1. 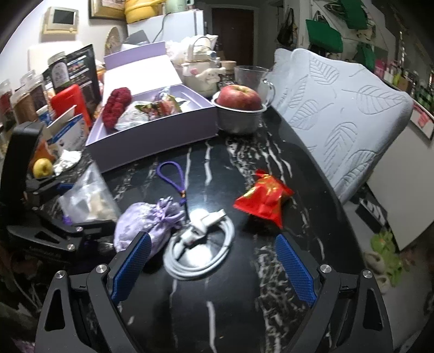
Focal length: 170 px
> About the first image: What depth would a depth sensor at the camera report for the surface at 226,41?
2.626 m.
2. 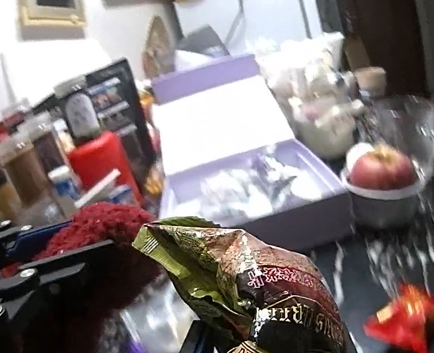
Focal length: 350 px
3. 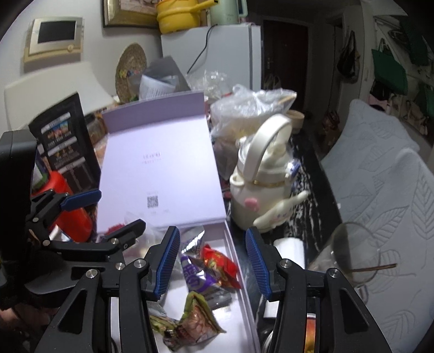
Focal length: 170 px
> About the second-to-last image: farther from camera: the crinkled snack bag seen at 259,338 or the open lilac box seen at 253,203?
The open lilac box.
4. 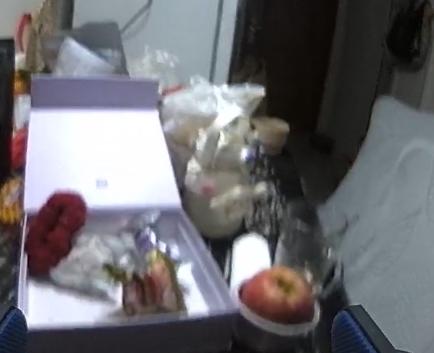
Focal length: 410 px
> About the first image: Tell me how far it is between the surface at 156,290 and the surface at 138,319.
0.036 m.
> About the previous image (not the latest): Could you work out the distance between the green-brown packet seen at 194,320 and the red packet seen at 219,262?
0.081 m.
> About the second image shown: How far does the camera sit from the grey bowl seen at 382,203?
0.338 m.
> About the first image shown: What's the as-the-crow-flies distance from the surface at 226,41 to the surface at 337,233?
4.014 m.
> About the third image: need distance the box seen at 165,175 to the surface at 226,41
0.754 m.
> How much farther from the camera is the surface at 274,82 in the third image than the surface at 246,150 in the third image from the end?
0.375 m.
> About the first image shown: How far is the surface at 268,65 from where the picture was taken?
2.555 m.
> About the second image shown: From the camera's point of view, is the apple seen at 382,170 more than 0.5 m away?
No.
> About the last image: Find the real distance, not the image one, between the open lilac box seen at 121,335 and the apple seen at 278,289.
0.164 m.
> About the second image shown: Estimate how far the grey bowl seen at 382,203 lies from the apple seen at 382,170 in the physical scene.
0.036 m.
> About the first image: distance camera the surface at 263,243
0.157 m.
